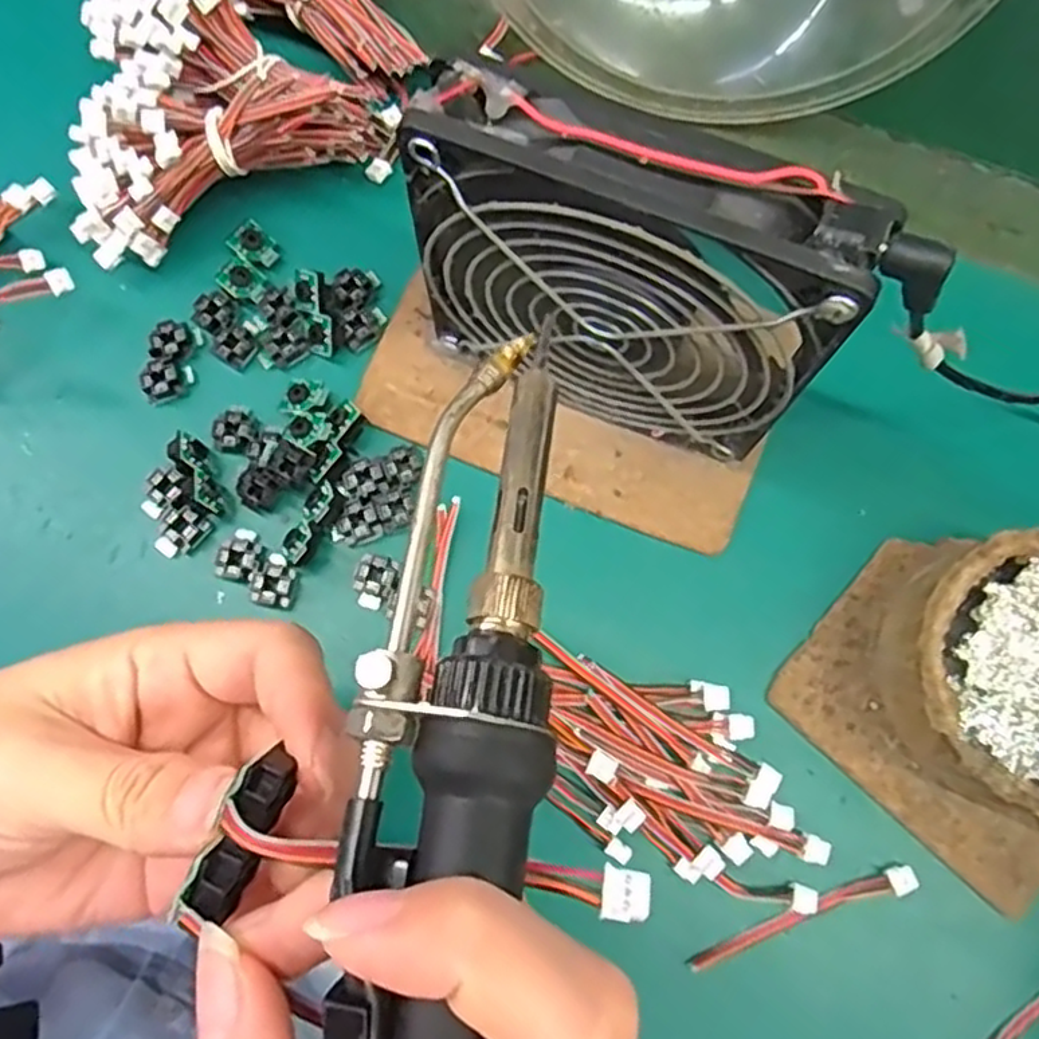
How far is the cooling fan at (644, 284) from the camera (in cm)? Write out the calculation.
Edge pixels: (398, 138), (878, 298)
True span ≈ 15.1 cm
Apparent span = √((878 − 398)² + (298 − 138)²) = 506 px
Focal length ≈ 830 px
Distance from the camera = focal length × true span / apparent span = 830 × 15.1 / 506 = 24.8 cm
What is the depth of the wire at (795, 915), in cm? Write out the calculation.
Edge pixels: (687, 961), (918, 877)
True span ≈ 7.7 cm
Apparent span = √((918 − 687)² + (961 − 877)²) = 246 px
Distance from the camera = focal length × true span / apparent span = 830 × 7.7 / 246 = 26.0 cm
